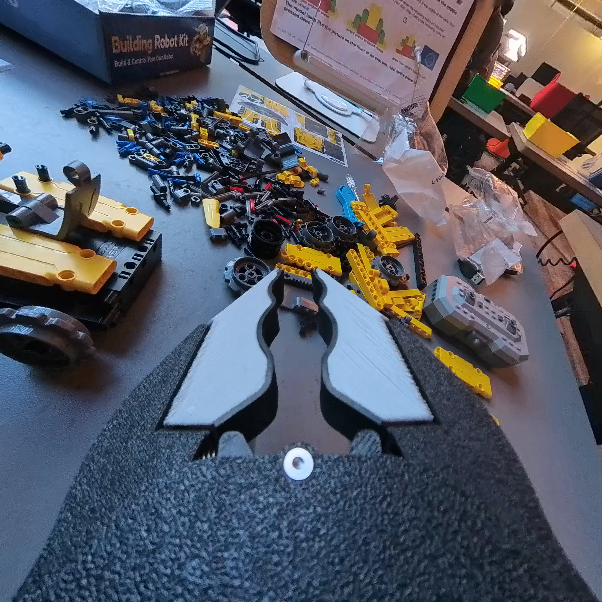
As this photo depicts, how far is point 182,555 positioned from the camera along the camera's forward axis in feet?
0.134

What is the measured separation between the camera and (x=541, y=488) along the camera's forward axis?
0.208 m

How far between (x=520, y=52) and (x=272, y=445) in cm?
472.0

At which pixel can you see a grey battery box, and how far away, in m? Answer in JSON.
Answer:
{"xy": [477, 320], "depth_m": 0.244}

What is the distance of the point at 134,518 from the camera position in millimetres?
45

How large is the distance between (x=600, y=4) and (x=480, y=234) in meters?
6.954

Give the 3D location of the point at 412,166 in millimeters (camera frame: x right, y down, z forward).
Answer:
(149, -180, 345)

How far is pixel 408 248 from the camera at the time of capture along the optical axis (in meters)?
0.341

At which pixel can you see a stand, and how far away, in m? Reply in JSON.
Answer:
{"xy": [359, 30], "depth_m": 0.395}

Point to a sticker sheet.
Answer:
(293, 126)

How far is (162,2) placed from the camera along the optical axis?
0.326 m

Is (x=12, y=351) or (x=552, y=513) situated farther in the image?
(x=552, y=513)

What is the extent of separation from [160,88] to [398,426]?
0.444 metres

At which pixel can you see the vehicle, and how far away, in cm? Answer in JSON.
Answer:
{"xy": [59, 250], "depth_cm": 12.9}

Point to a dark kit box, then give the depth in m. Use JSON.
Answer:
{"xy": [153, 46], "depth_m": 0.296}

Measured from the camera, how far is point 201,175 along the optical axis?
261 mm

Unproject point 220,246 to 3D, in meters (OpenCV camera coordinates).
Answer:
(-0.069, -0.047, 0.220)

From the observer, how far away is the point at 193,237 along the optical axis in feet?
0.704

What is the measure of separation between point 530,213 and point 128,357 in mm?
4126

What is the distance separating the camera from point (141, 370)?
0.484 ft

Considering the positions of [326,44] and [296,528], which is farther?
[326,44]
